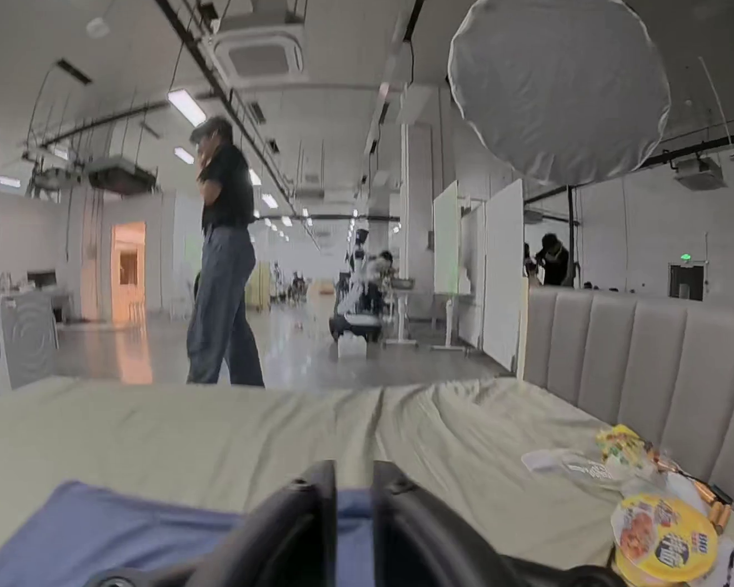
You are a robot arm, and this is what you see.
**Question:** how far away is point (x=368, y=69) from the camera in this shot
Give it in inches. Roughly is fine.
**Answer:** ~198 inches

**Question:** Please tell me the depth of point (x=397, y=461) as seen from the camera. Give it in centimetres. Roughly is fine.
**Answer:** ~56 centimetres

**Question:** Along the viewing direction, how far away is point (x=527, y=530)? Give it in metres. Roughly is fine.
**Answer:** ~0.34 metres

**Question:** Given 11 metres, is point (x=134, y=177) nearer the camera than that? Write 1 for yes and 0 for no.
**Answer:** 1

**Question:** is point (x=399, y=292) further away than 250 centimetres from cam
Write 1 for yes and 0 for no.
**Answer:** 1

